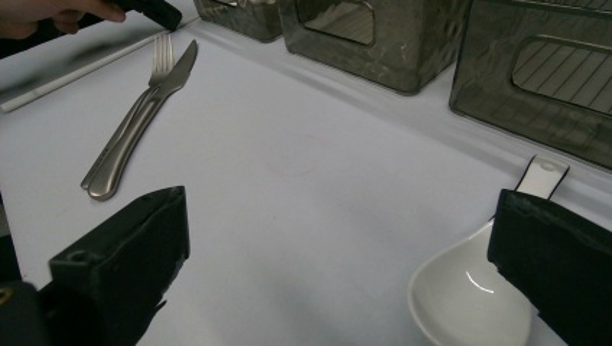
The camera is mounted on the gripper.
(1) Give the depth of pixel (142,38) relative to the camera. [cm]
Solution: 40.8
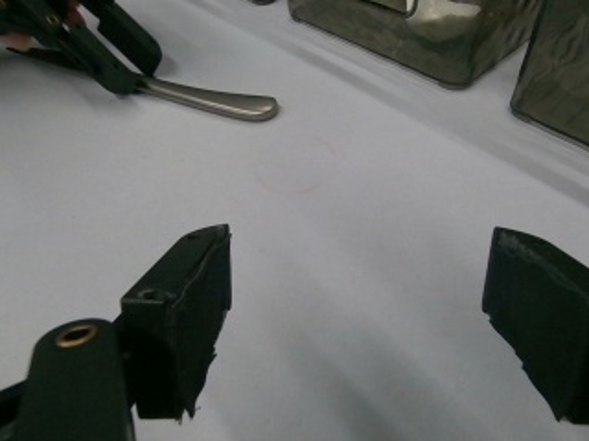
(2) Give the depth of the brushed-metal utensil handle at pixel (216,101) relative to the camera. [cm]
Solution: 23.0
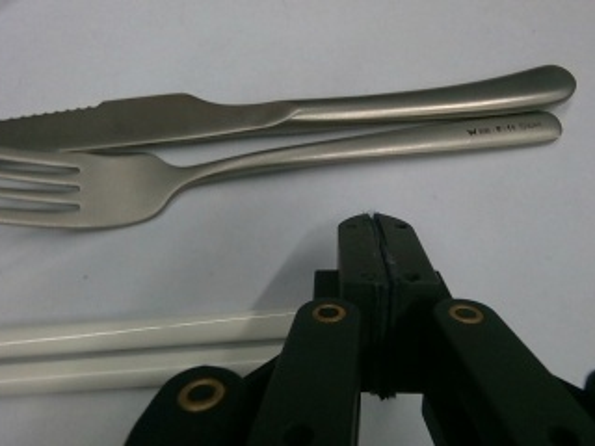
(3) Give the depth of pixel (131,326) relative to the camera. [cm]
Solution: 10.9
